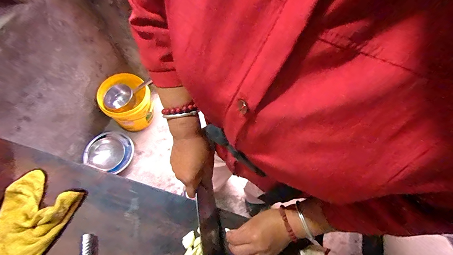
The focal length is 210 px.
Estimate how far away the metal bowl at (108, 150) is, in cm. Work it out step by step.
Edge pixels: (83, 152), (134, 152)
Actual size ≈ 29.0 cm
Size in the image = 134 - 83 = 51 px
Depth = focal length * actual size / size in the image = 210 * 29.0 / 51 = 119.4 cm
